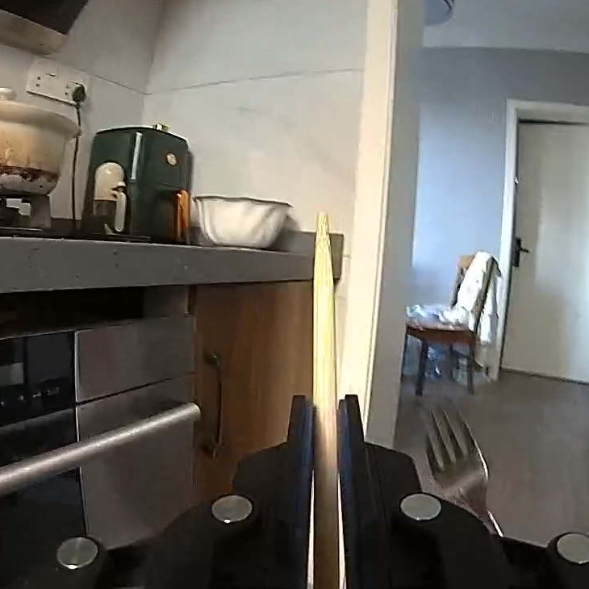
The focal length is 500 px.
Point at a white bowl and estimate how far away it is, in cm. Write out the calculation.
Location: (226, 220)
Endpoints: (194, 219), (283, 225)
Apparent size = √((283 - 194)² + (225 - 219)²) = 89 px
Real size ≈ 17.4 cm
Depth = focal length · real size / apparent size = 500 · 17.4 / 89 = 97.8 cm
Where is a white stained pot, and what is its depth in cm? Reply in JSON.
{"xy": [2, 144], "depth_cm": 53.0}
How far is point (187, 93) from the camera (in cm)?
117.2
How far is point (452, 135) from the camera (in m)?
3.595
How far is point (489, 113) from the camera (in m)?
3.477
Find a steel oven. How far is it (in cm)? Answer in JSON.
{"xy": [55, 432], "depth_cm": 42.2}
